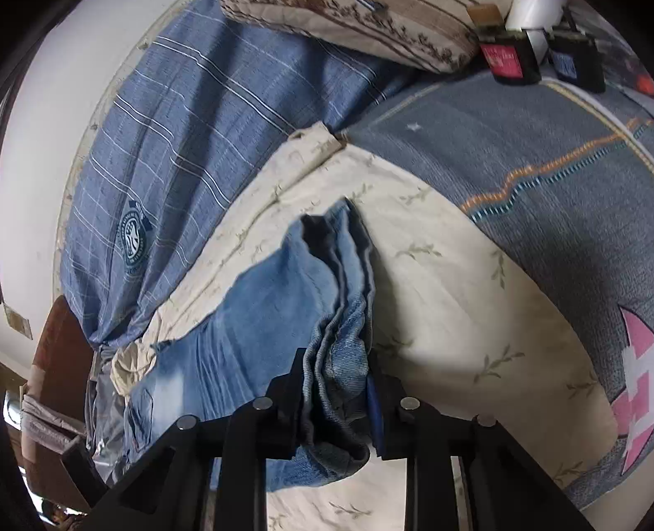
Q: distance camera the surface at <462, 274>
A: 11.6 cm.
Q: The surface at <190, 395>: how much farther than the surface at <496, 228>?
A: 12.1 cm.
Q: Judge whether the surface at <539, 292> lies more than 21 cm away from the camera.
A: Nope.
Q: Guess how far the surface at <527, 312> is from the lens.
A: 8.5 cm.
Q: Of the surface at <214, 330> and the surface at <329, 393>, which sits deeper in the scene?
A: The surface at <214, 330>.
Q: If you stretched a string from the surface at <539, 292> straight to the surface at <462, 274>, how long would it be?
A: 4.2 cm.
